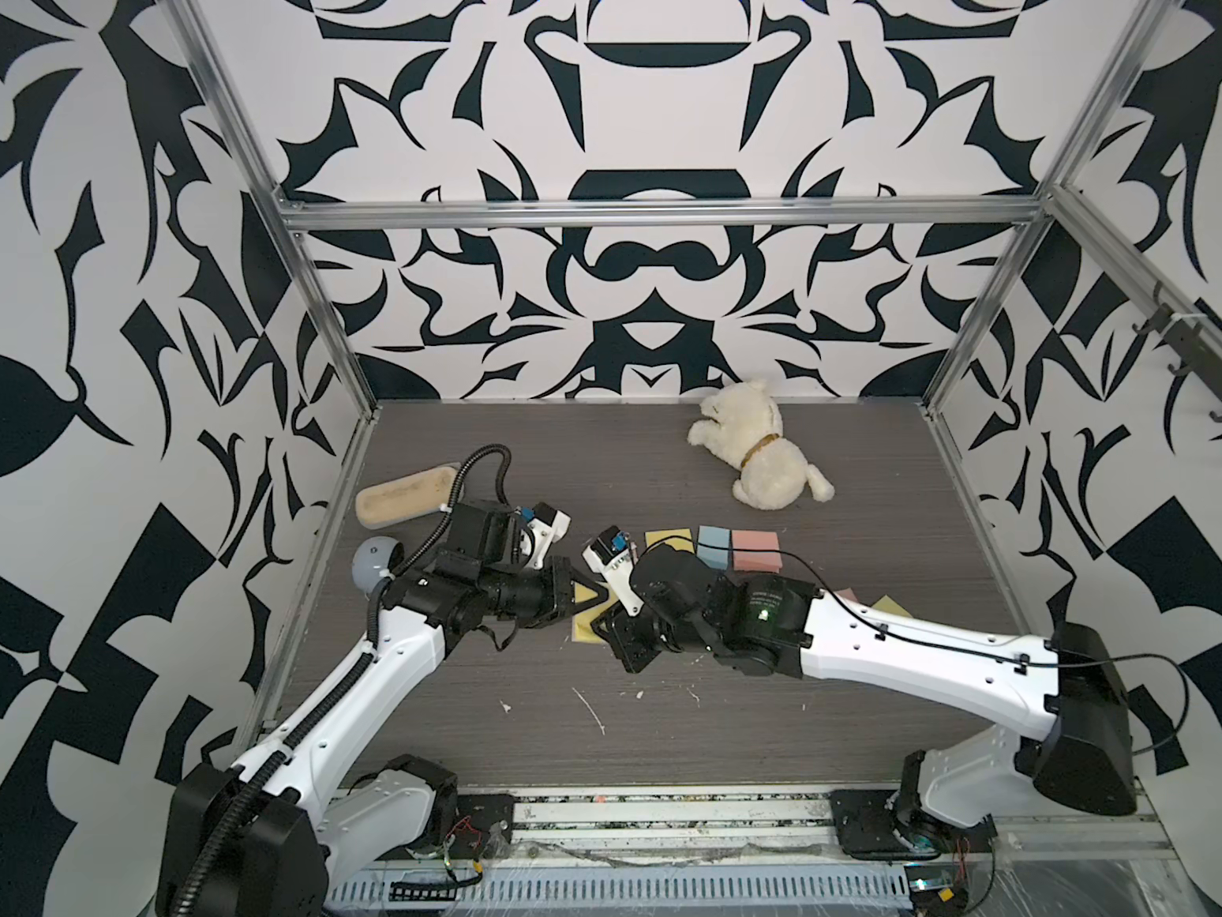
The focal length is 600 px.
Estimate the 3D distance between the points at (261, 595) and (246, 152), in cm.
65.1
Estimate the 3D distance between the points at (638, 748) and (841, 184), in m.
0.883
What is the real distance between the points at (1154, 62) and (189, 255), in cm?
125.7
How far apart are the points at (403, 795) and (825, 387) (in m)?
1.034
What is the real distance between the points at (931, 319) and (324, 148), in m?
1.062
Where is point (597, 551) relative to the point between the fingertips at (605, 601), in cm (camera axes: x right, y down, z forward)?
-0.6, -8.0, -11.1
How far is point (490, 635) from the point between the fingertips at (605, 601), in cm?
16.7
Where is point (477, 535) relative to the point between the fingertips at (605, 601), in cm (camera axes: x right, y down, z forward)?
-12.9, -10.1, -13.9
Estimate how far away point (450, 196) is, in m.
0.932
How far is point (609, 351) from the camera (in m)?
1.158
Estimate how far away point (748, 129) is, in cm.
86.0
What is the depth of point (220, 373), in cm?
82.8
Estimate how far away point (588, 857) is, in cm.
73.2
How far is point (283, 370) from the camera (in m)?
0.986
